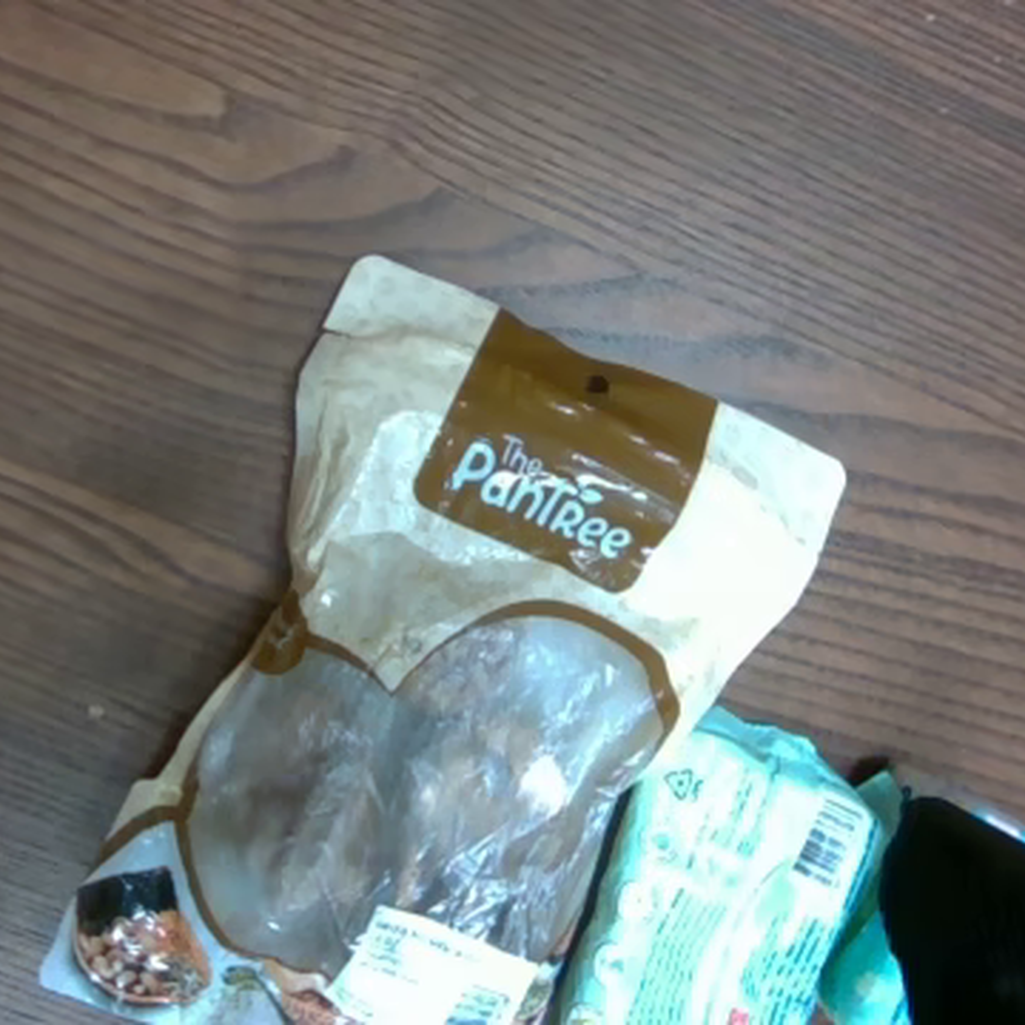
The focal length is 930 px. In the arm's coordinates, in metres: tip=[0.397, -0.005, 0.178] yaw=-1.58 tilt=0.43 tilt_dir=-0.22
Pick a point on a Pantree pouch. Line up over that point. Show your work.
Pantree pouch: at (562, 525)
Where the gripper would land: (364, 623)
Error right in the image ≈ 0.054 m
Error up in the image ≈ 0.025 m
Image right, in the arm's axes = (cos(yaw), sin(yaw)) = (cos(-1.58), sin(-1.58)) = (-0.009, -1.000)
Image up, in the arm's axes = (-sin(yaw), cos(yaw)) = (1.000, -0.009)
Move = error right * image right + error up * image up = 0.054 * (-0.009, -1.000) + 0.025 * (1.000, -0.009) = (0.025, -0.054) m
Target = tip + move = (0.397, -0.005) + (0.025, -0.054) = (0.422, -0.059) m
Length of the move = sqrt(0.025^2 + (-0.054)^2) = 0.060 m
Lined up to begin with (within 0.02 m)? 0.060 >= 0.02, so no
